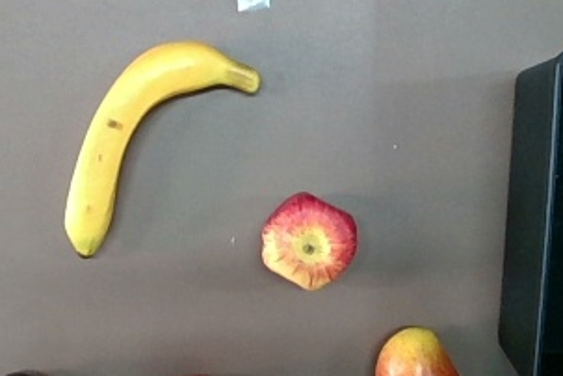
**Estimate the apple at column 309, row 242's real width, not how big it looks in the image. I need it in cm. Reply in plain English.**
From the image, the width of the apple at column 309, row 242 is estimated at 6.5 centimetres.

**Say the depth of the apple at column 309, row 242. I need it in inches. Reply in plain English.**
The depth of the apple at column 309, row 242 is 19.8 inches.

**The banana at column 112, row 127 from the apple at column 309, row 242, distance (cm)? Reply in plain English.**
The 3D distance between the banana at column 112, row 127 and the apple at column 309, row 242 comes to 16.3 centimetres.

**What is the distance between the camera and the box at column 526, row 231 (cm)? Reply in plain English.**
Measured from the camera, the box at column 526, row 231 is 49.7 centimetres away.

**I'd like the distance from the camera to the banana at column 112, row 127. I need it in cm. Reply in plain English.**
The camera sees the banana at column 112, row 127 at a depth of 52.0 centimetres.

